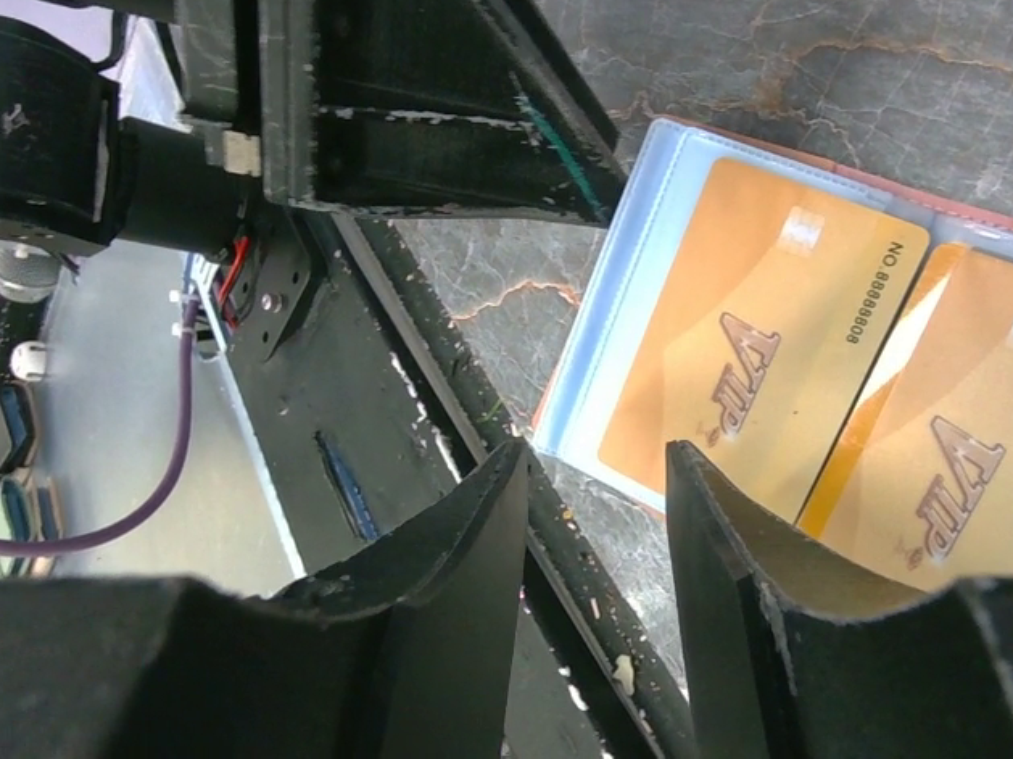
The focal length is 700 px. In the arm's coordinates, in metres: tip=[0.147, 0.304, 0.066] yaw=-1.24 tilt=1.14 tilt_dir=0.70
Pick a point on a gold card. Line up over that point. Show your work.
Gold card: at (797, 263)
Spot straight below the gripper: (728, 456)
Gap right in the picture ~ 0.030 m
Gap up in the picture ~ 0.045 m
Picture right, in the arm's axes = (cos(yaw), sin(yaw)) = (cos(-1.24), sin(-1.24)) = (0.325, -0.946)
Picture up, in the arm's axes = (-sin(yaw), cos(yaw)) = (0.946, 0.325)
Move = gap right * picture right + gap up * picture up = 0.030 * (0.325, -0.946) + 0.045 * (0.946, 0.325) = (0.052, -0.014) m
New position = tip + move = (0.147, 0.304) + (0.052, -0.014) = (0.199, 0.290) m
Length of the move = sqrt(0.052**2 + (-0.014)**2) = 0.054 m
Lined up before the move (within 0.02 m)? 0.054 >= 0.02, so no
